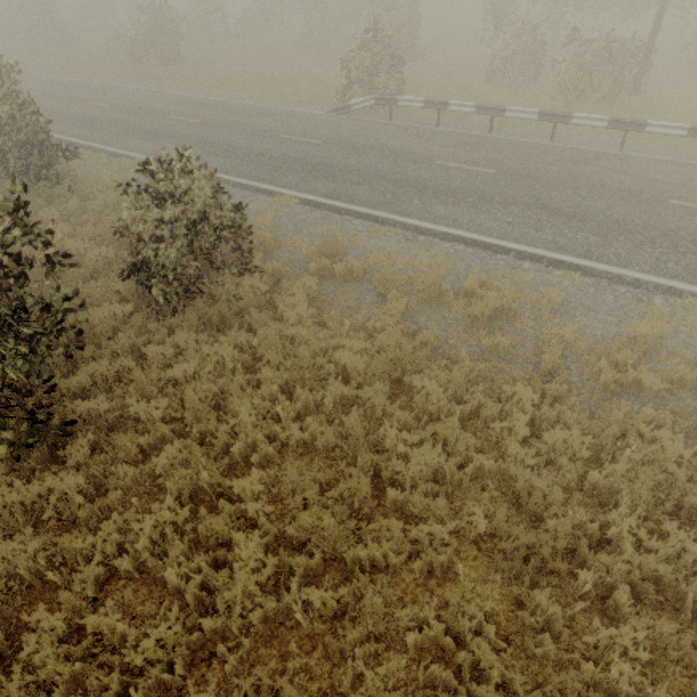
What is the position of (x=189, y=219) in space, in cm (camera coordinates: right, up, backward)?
(-266, 209, -863)

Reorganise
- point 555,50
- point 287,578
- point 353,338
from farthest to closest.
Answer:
point 555,50 > point 353,338 > point 287,578

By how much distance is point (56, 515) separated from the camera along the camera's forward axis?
5525mm

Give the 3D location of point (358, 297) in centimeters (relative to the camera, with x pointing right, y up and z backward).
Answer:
(15, 89, -960)

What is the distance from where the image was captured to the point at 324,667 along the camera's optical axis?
4448mm

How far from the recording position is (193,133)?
18.5 metres

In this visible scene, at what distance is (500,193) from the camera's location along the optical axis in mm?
12819

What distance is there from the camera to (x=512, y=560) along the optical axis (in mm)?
5198

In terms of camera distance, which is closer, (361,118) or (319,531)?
(319,531)

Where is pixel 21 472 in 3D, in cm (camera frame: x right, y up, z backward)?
(-409, -157, -609)

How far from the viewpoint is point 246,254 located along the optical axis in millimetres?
10184

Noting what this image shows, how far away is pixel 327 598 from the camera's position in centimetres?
461

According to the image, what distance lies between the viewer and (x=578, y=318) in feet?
28.9

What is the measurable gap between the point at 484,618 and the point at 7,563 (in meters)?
4.95

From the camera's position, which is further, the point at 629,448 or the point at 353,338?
the point at 353,338

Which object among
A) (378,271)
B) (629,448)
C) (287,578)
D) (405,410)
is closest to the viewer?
(287,578)

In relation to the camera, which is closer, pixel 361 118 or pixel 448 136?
pixel 448 136

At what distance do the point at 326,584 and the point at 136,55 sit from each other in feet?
112

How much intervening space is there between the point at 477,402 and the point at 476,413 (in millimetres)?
251

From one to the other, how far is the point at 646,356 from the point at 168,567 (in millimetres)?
7292

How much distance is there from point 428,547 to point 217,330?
18.2 feet
